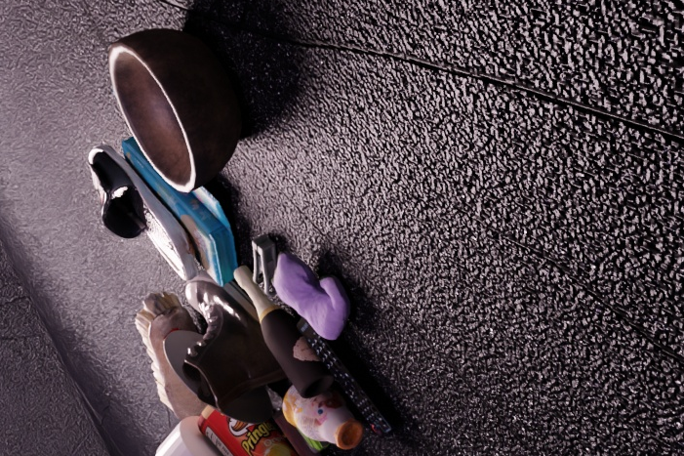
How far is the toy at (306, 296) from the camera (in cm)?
90.4
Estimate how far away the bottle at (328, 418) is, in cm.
102.3
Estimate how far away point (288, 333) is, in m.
1.010
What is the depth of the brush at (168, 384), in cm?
144.6
